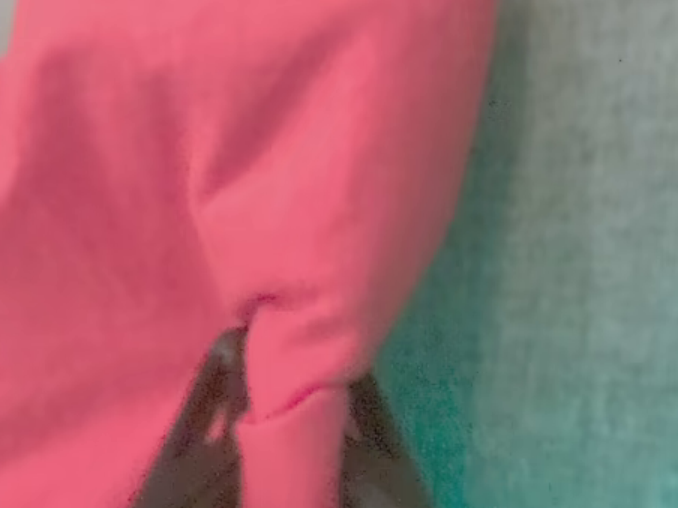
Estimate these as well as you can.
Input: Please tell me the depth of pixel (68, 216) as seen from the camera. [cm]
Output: 10.6
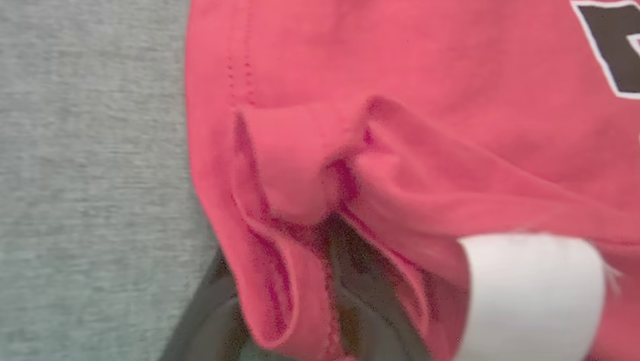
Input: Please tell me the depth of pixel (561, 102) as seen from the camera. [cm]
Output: 13.6
